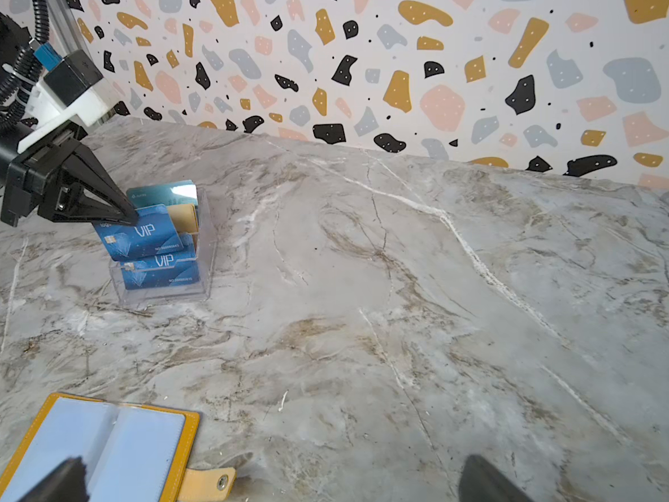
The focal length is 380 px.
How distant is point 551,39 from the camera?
471 mm

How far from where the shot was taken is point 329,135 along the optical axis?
643 mm

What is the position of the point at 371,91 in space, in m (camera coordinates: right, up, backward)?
(0.048, 0.216, -0.574)

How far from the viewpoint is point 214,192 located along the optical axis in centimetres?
54.5

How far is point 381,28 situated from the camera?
520 millimetres

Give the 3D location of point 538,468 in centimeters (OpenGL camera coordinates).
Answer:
(14.2, -14.6, -29.6)

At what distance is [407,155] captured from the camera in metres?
0.583

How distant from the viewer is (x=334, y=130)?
2.075ft

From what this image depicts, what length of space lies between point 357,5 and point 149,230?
38.0 cm

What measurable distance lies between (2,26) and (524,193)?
1.867 feet

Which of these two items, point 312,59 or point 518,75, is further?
point 312,59

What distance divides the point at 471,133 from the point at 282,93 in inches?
11.48

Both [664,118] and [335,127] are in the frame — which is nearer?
[664,118]

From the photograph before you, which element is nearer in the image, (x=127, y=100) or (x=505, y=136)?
(x=505, y=136)

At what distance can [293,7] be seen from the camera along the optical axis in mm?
537

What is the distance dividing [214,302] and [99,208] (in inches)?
5.84

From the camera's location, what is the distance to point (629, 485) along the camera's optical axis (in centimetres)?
29.0
